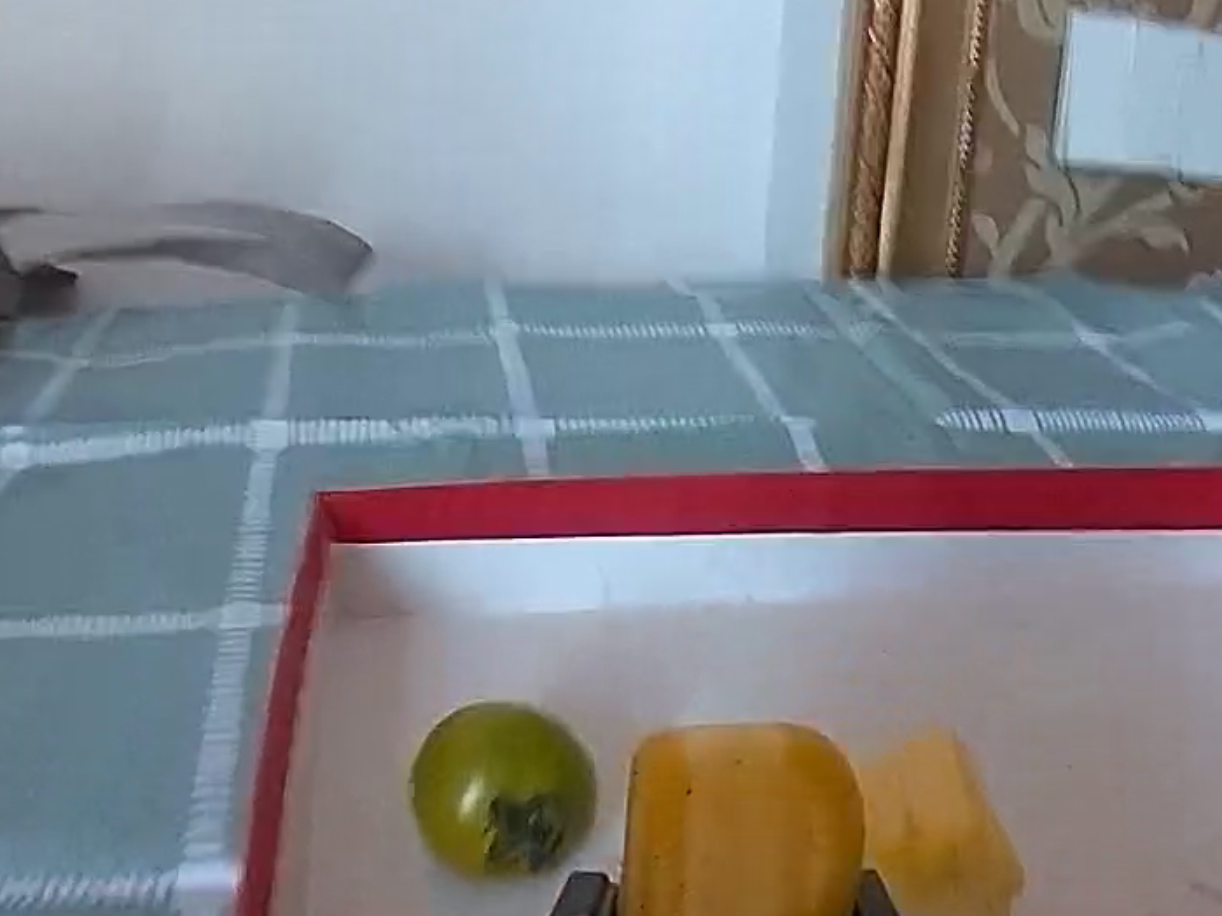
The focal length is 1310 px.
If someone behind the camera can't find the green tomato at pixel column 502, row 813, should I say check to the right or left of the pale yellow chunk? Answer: left
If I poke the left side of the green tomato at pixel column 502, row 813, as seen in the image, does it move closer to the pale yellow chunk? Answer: yes
